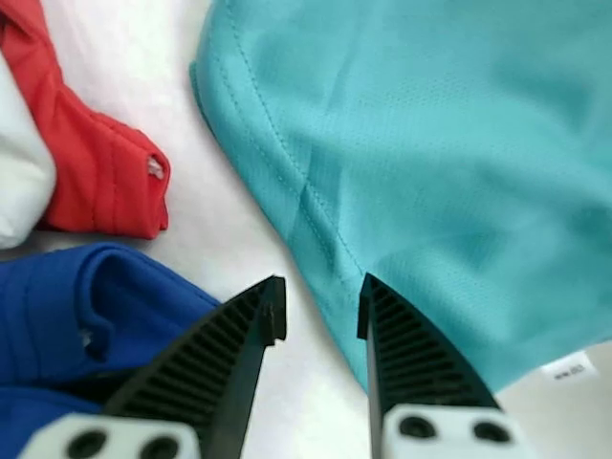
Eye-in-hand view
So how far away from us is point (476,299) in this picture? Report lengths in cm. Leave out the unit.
14.9
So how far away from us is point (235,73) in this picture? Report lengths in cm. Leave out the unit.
12.7
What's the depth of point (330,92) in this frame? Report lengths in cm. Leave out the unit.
13.2
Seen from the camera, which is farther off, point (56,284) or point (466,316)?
point (466,316)
